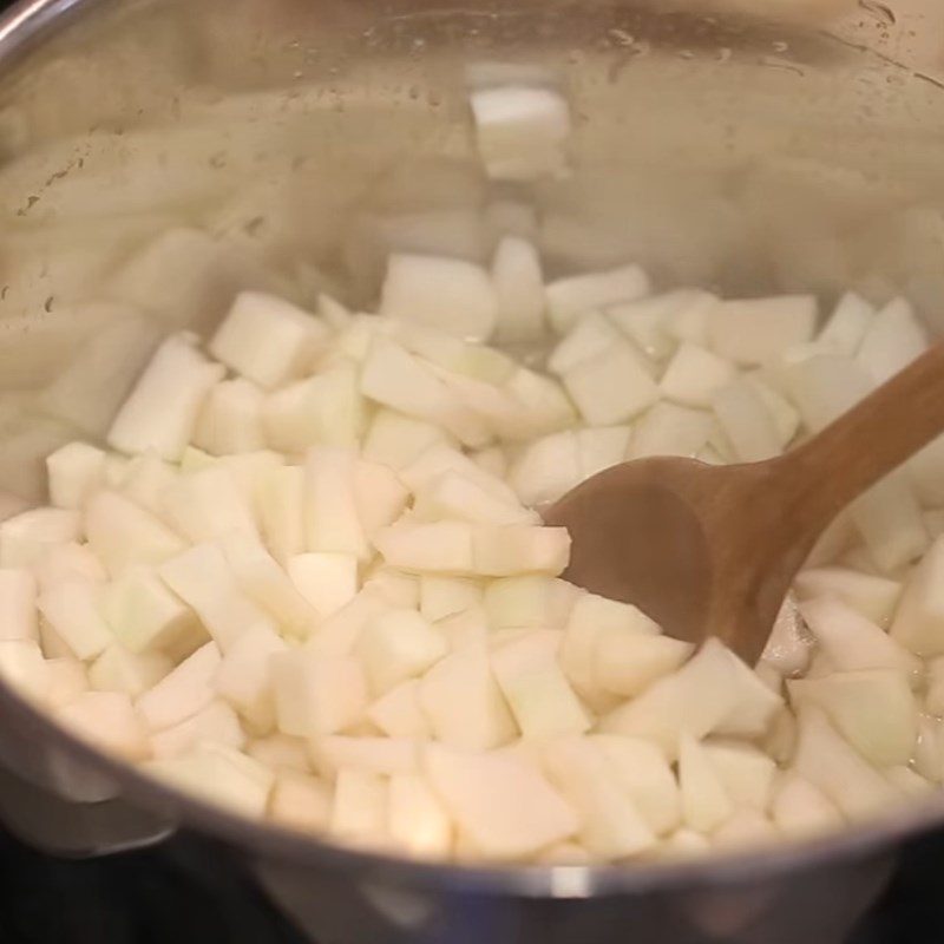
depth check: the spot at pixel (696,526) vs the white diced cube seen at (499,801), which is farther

The spot at pixel (696,526).

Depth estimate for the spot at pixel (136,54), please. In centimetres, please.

51.6 cm.

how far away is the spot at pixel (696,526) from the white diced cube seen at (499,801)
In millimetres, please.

107 mm.

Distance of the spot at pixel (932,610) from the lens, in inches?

19.8 in.

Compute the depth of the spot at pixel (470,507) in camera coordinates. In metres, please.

0.518 m.

